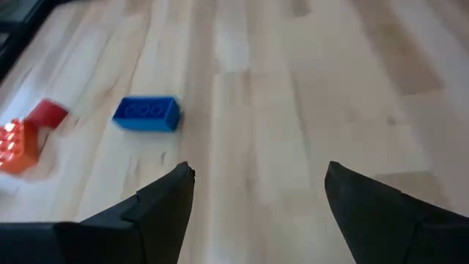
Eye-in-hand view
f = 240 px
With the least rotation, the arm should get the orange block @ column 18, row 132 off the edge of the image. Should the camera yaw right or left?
Right
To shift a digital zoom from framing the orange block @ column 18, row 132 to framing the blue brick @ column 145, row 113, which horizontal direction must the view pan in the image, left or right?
Right
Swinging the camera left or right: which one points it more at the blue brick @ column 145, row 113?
Left
